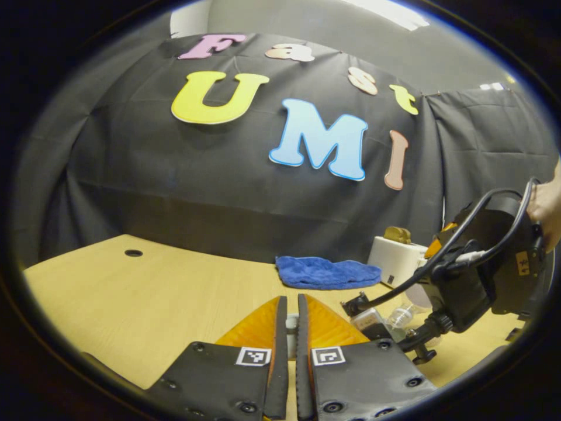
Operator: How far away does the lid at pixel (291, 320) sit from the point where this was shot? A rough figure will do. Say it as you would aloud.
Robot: ninety-seven millimetres
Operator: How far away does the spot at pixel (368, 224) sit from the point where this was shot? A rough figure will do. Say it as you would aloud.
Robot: seven hundred thirty-nine millimetres
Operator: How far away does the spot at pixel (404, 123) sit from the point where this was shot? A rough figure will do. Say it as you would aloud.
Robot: eight hundred eight millimetres
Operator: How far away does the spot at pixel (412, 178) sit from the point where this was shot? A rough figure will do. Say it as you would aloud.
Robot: eight hundred seventeen millimetres
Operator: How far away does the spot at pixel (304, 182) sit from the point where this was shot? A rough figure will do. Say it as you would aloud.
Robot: six hundred seventy millimetres
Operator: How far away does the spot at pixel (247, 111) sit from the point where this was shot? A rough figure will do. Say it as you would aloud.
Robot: six hundred nineteen millimetres
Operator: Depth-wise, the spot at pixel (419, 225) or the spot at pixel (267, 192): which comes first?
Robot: the spot at pixel (267, 192)
